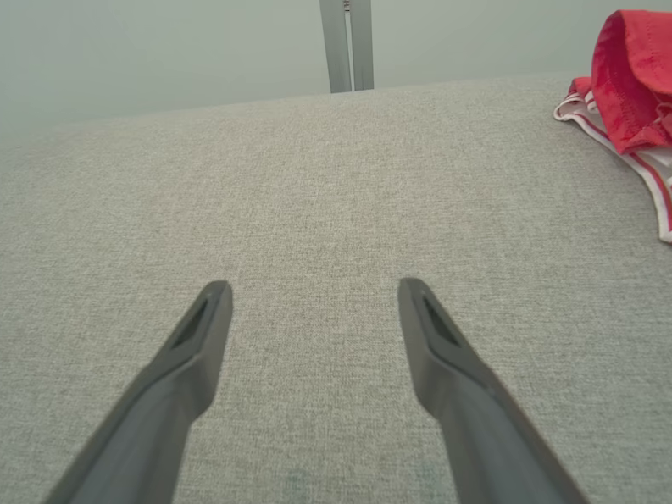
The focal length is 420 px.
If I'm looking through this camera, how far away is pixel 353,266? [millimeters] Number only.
223

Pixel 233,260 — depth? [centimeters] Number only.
23.5

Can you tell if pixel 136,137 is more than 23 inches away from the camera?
no

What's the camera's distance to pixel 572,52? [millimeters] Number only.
662

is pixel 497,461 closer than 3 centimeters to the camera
no

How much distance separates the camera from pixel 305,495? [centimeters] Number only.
15.2

